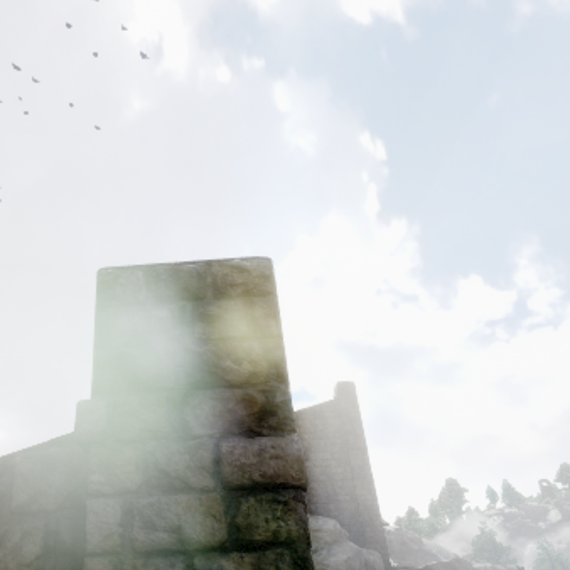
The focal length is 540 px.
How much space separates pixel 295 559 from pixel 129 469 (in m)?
1.10

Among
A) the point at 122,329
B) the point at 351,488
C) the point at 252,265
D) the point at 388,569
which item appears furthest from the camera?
the point at 351,488

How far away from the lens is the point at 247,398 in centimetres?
340

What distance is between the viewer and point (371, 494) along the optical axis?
35.1 m

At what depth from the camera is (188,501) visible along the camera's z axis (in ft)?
9.95

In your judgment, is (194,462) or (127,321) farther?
(127,321)

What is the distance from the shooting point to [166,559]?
2854mm

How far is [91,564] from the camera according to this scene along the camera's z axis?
2804 mm

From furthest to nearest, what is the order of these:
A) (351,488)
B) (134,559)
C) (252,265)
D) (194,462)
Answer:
(351,488)
(252,265)
(194,462)
(134,559)

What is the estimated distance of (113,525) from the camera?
115 inches

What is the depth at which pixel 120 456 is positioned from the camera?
3.15 meters

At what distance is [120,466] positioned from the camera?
311 centimetres

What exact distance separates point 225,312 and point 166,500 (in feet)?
4.31

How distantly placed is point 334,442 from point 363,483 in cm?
320

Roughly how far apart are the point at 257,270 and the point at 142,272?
840 millimetres

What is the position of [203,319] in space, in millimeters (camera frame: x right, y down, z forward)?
(-592, 261, 3695)

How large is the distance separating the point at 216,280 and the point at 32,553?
2.18m

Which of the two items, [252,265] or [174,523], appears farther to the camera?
[252,265]

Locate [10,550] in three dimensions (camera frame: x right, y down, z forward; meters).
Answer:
(-1.74, 1.69, 3.05)

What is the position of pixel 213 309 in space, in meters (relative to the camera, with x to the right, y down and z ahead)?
(-0.53, 0.19, 3.74)

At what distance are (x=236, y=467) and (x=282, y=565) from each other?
1.93 feet

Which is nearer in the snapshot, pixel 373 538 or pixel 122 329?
pixel 122 329

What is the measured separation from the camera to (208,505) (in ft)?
9.95
